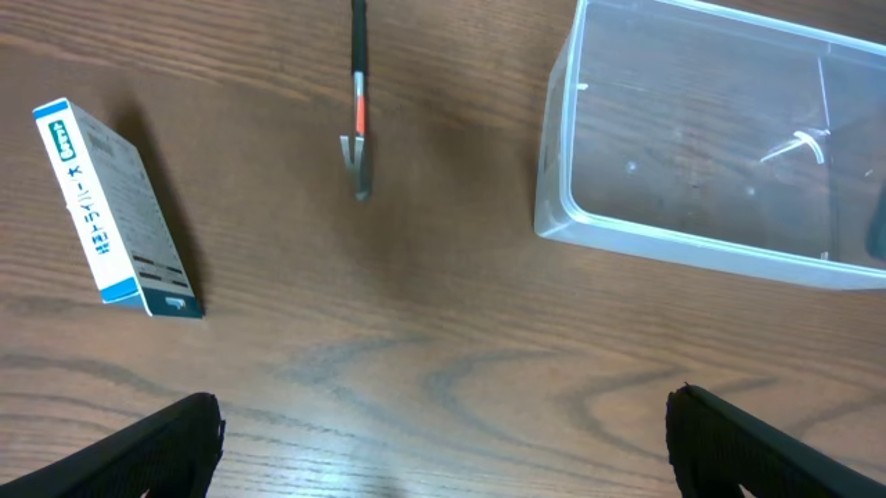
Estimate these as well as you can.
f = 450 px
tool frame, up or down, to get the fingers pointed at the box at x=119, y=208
down

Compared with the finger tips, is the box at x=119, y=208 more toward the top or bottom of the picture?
top

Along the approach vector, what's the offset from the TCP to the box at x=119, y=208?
~19.2 centimeters

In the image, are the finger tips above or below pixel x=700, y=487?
above

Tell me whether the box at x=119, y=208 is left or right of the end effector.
left

